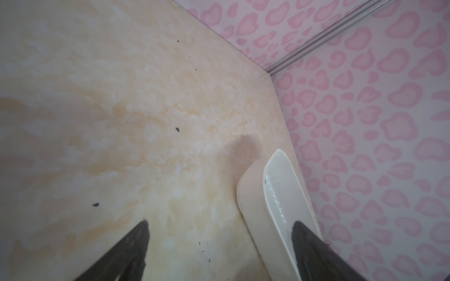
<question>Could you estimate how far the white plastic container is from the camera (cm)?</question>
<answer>Close to 37.2 cm.</answer>
